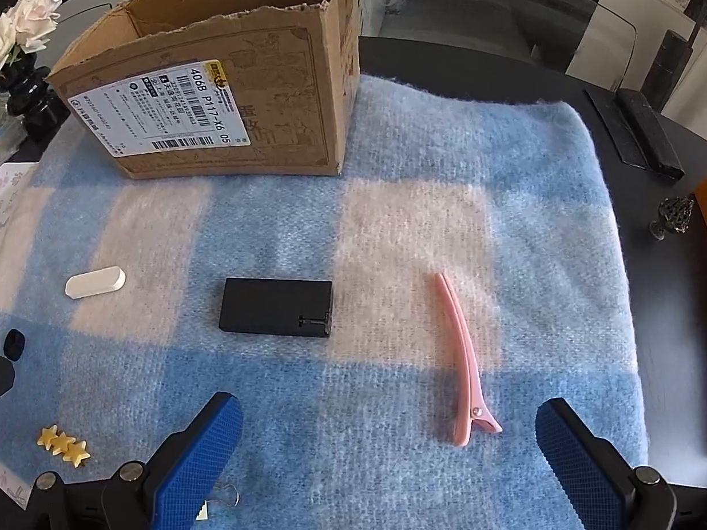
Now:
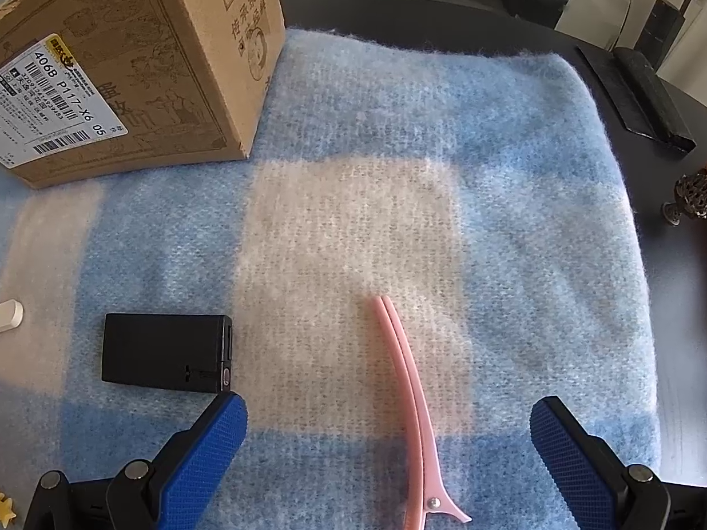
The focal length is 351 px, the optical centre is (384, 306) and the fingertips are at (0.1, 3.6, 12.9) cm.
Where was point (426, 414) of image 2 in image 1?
[471, 351]
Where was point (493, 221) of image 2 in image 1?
[514, 230]
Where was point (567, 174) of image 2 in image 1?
[567, 198]
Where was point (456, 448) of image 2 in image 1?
[490, 380]
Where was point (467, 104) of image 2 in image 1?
[496, 145]
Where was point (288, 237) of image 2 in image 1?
[374, 233]
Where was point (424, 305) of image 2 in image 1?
[468, 282]
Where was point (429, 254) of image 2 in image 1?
[471, 249]
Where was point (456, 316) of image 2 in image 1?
[489, 291]
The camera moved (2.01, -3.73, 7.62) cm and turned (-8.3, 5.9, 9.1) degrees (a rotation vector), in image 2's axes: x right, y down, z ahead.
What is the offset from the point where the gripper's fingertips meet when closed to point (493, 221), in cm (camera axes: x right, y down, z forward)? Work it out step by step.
Same point in image 1: (514, 230)
Lens distortion: too large to triangulate
Estimated depth ≈ 16.3 cm
Right of the camera ≈ 5.3 cm
Down from the camera ≈ -4.2 cm
From the fingertips = (right, down, depth) - fingertips = (5.3, -4.2, 16.3) - (0.1, 3.6, 12.9) = (5.2, -7.8, 3.4) cm
Would the fingertips close on that exact spot? no
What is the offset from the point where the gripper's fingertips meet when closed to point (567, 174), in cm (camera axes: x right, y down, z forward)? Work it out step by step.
Same point in image 1: (567, 198)
Lens distortion: too large to triangulate
Estimated depth ≈ 17.5 cm
Right of the camera ≈ 10.7 cm
Down from the camera ≈ -7.7 cm
From the fingertips = (right, down, depth) - fingertips = (10.7, -7.7, 17.5) - (0.1, 3.6, 12.9) = (10.6, -11.3, 4.6) cm
Would the fingertips close on that exact spot? no
